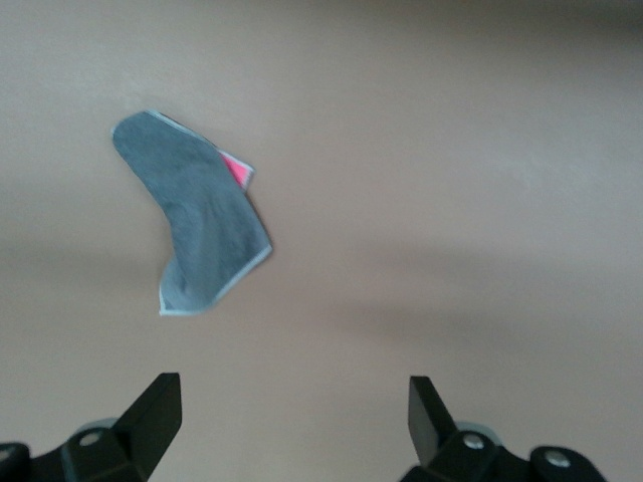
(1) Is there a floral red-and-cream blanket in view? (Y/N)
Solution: N
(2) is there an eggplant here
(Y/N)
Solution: N
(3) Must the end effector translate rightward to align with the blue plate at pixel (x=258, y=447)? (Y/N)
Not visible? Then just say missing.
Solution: missing
